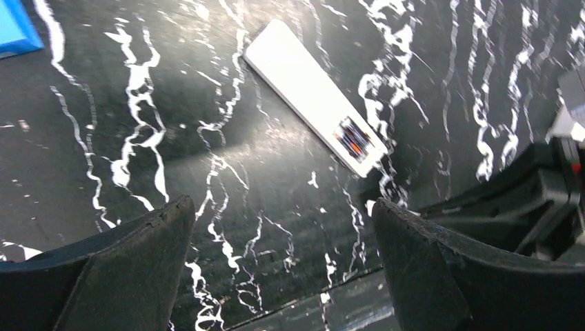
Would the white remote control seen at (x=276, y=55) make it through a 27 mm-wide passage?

No.

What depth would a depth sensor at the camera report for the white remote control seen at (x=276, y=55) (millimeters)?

212 mm.

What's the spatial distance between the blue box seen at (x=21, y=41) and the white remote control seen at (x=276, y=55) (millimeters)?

150 mm.

